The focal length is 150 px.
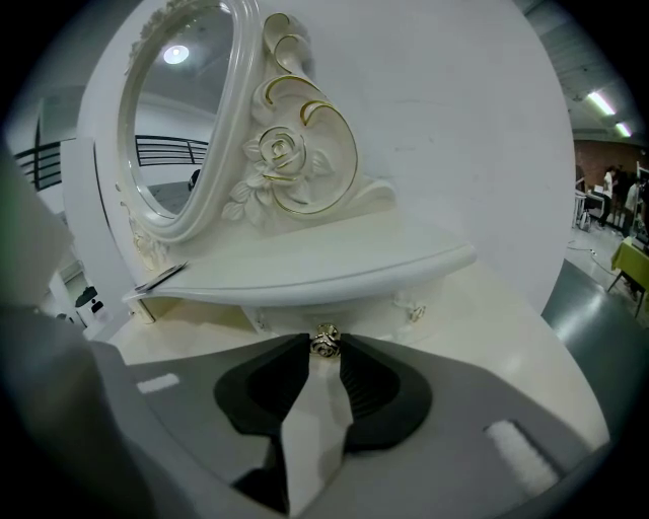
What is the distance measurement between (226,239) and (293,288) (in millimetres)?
222

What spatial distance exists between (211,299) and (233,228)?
0.516ft

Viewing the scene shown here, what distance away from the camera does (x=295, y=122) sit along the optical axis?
0.466ft

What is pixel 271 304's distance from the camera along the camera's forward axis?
0.083 meters

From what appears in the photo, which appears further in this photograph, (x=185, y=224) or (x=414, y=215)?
(x=185, y=224)

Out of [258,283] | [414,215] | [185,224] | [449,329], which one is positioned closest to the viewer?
[258,283]

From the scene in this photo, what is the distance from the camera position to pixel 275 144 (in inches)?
5.81

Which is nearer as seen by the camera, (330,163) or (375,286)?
(375,286)

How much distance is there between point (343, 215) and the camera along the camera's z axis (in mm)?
188

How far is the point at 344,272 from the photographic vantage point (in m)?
0.079

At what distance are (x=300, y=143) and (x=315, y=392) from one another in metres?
0.247

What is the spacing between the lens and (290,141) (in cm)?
14.5

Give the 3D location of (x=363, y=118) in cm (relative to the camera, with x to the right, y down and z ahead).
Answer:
(4.3, -15.9, 13.5)

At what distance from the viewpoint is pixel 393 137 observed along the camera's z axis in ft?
0.463

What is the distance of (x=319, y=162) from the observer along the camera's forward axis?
0.158 m

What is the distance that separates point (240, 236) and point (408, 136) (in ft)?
0.894

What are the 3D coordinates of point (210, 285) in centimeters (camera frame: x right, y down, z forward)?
(-9.8, 2.3, 11.1)
